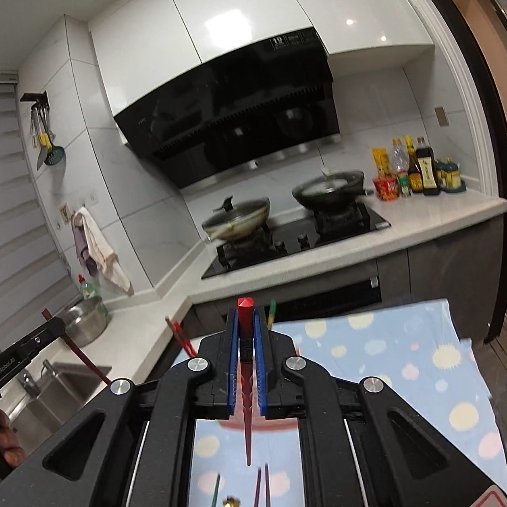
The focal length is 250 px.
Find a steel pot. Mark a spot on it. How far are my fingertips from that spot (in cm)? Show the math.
Where the fingertips would meet: pixel (248, 323), depth ≈ 12.9 cm
Steel pot: pixel (232, 222), depth ≈ 98.9 cm
Forward = object depth - fingertip depth = 98.9 - 12.9 = 86.0 cm
Right of the fingertips ≈ -5.6 cm
Down from the fingertips ≈ -16.3 cm
Straight-line distance = √(forward² + right² + down²) = √(86.0² + (-5.6)² + (-16.3)²) = 87.7 cm
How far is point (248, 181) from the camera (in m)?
1.30
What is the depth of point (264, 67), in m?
0.74
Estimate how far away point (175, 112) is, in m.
0.87
